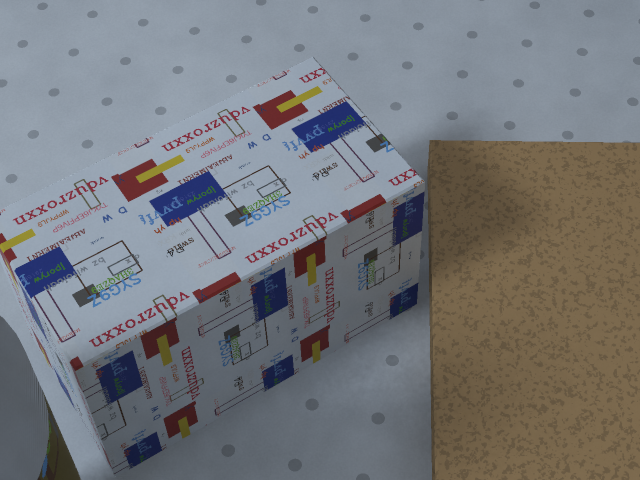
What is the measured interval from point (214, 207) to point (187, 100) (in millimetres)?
142

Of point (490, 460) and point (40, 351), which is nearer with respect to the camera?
point (490, 460)

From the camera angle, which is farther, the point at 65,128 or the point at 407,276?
the point at 65,128

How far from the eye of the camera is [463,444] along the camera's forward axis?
1.378 ft

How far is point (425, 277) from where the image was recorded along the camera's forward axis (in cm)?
48.5

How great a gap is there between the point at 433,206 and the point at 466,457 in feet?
0.35

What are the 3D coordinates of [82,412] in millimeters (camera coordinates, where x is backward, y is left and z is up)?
(-430, 82, -60)

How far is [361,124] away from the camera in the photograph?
1.408ft

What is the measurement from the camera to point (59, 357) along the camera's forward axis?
404 millimetres

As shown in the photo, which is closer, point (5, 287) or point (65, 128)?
point (5, 287)

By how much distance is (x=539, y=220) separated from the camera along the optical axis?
473 millimetres

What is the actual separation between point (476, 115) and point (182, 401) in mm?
189

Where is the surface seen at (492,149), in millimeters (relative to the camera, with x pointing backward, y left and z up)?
(-494, -68, 36)

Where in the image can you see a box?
(215, 259)

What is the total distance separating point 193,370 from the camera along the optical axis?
416 millimetres

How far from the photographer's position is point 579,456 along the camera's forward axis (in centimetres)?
41.6

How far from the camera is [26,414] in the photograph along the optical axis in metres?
0.29
